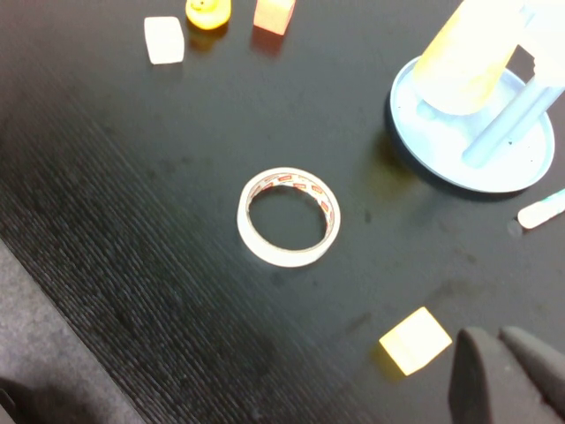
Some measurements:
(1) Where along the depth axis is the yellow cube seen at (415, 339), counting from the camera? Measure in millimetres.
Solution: about 425 millimetres
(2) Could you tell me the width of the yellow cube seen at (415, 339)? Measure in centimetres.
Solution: about 4.8 centimetres
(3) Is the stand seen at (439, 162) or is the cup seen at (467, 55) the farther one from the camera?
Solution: the stand
